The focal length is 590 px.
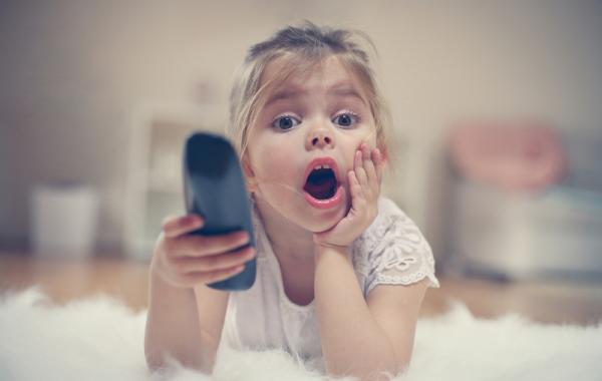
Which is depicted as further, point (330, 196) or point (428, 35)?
point (428, 35)

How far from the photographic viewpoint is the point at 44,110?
2531 mm

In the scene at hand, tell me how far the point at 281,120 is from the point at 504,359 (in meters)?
0.44

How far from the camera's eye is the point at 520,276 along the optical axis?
2.18m

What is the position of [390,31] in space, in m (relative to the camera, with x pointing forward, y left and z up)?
(2.72, -0.41, 0.73)

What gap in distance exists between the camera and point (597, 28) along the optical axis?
289 cm

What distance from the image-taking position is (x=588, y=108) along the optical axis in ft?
9.57

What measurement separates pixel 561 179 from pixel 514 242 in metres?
0.48

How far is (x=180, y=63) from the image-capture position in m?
2.62

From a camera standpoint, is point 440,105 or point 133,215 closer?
point 133,215

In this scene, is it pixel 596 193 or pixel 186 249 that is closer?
pixel 186 249

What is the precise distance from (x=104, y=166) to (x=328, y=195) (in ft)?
6.91

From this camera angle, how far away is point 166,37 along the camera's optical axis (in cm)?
260

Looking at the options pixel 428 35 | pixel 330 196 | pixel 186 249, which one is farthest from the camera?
pixel 428 35

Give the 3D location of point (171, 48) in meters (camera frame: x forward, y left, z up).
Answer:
(2.61, 0.57, 0.62)

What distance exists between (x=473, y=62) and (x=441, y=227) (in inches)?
31.0

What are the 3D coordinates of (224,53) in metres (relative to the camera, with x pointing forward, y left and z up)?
(2.64, 0.34, 0.61)

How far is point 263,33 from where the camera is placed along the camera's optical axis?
2.66 m

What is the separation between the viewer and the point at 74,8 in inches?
100.0

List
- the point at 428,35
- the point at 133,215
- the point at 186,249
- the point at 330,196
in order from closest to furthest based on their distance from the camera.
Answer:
the point at 186,249, the point at 330,196, the point at 133,215, the point at 428,35

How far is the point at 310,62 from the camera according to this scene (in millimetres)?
716

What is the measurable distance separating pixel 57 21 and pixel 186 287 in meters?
2.30

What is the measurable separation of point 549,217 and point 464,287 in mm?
508
